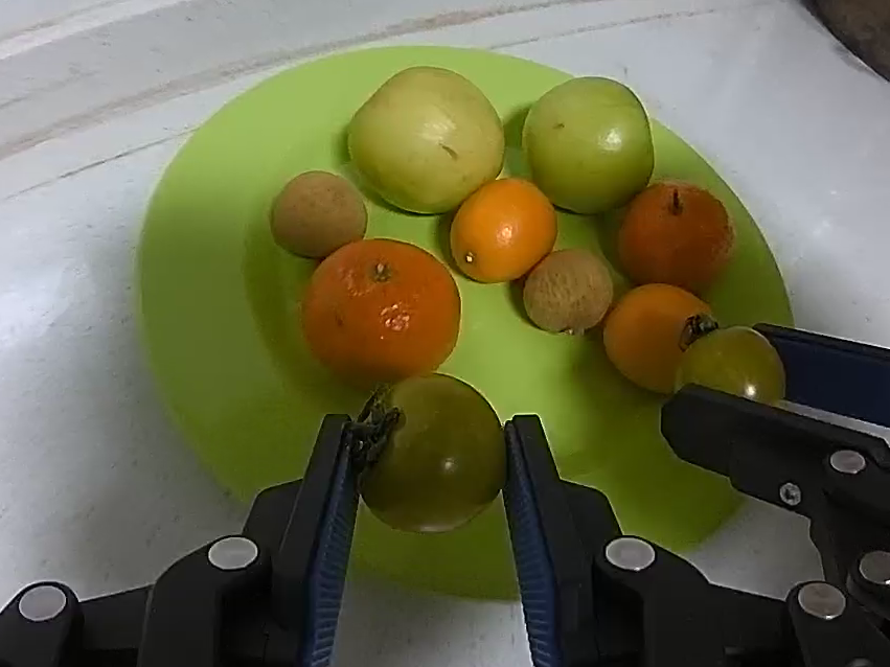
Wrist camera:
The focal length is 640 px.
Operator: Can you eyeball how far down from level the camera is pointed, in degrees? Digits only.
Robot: 55
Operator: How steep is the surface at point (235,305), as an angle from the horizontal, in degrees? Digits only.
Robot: 16
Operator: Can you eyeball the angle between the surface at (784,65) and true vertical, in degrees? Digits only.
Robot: 90
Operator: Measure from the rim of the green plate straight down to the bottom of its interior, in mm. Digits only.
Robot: 16
